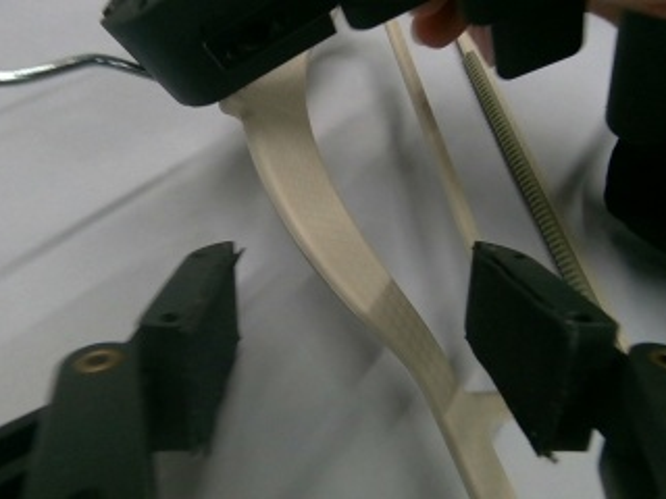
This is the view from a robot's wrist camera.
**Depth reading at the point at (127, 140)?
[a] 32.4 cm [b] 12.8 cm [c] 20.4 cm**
[b] 12.8 cm

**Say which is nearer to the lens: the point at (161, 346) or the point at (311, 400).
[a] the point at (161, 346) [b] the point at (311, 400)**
[a] the point at (161, 346)

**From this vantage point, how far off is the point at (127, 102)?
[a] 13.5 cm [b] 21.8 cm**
[a] 13.5 cm

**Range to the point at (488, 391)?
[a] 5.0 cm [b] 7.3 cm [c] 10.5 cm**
[c] 10.5 cm

